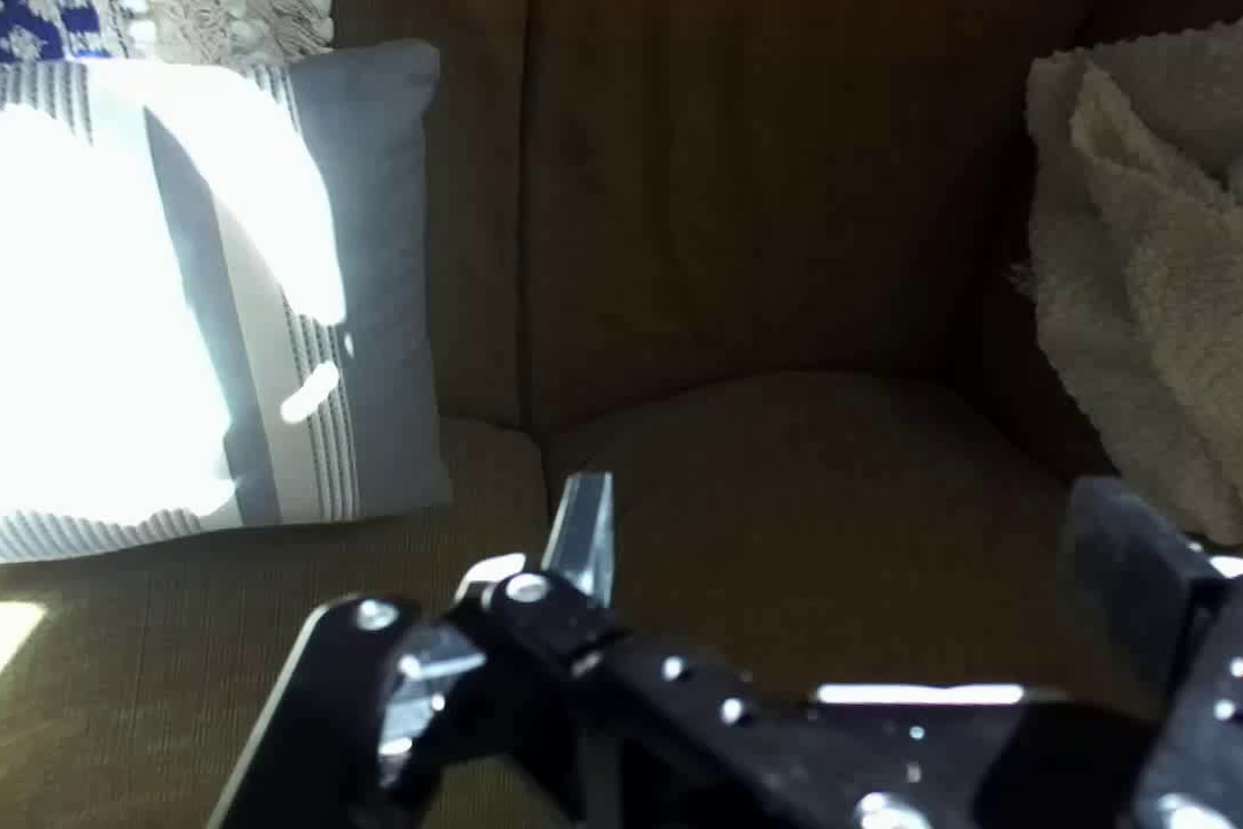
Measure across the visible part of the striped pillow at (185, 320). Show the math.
Actual size ~ 28.8 cm
Edges: (178, 66), (191, 533)
Size in pixels = sqrt((191 - 178)**2 + (533 - 66)**2) = 467 px
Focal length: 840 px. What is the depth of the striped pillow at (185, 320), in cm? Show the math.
Depth = focal length * actual size / size in pixels = 840 * 28.8 / 467 = 51.8 cm
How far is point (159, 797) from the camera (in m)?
0.619
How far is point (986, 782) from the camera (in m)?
0.084
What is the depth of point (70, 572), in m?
0.691
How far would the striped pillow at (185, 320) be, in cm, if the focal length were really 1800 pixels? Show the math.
Depth = focal length * actual size / size in pixels = 1800 * 28.8 / 467 = 111.0 cm
